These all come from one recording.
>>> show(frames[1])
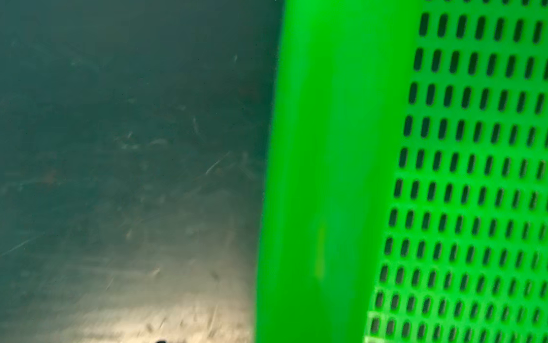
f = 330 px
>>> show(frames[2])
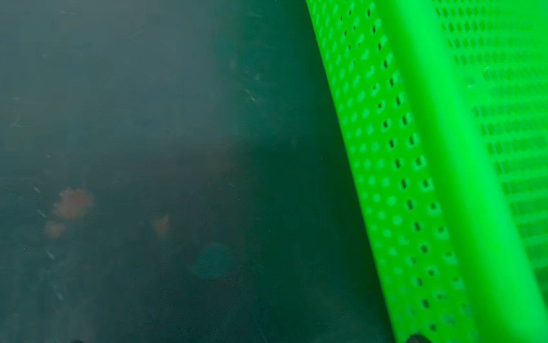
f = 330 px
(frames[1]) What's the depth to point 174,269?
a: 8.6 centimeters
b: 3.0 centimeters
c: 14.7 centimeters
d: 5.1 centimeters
c
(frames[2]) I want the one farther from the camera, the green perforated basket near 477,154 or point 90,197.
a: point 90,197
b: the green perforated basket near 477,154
a
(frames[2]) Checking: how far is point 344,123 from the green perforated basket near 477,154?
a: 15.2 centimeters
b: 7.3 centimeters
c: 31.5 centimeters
b
